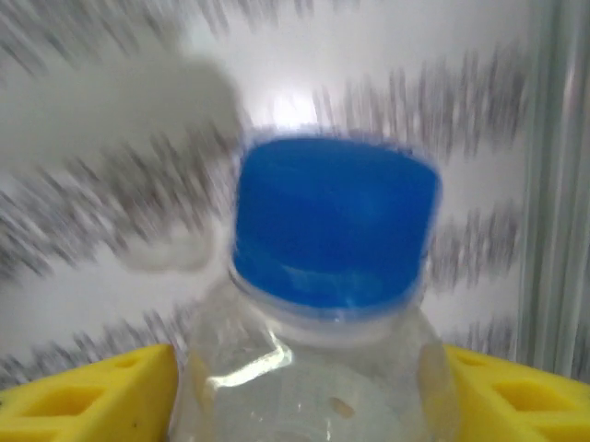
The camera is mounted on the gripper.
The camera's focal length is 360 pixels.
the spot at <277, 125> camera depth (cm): 27.0
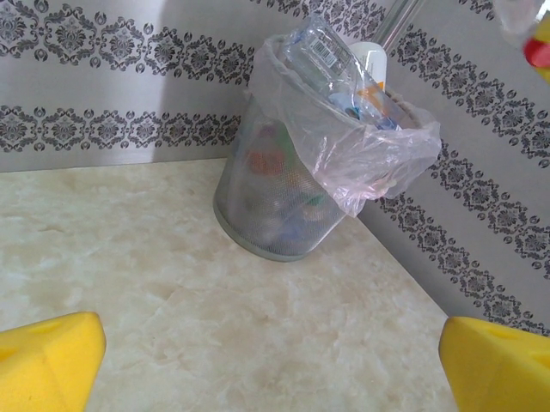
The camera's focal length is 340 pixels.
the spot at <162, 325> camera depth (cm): 41.1
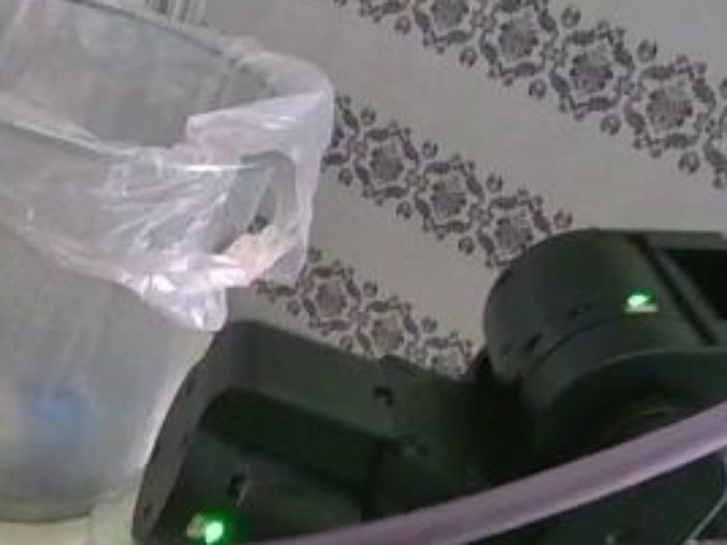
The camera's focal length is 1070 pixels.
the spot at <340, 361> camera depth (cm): 30.2
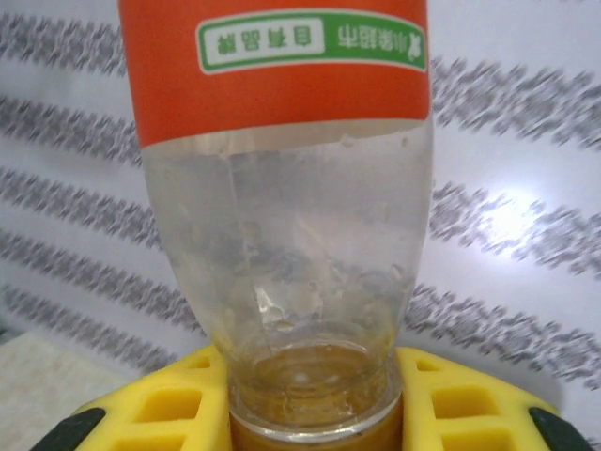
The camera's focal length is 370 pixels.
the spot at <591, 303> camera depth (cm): 41.4
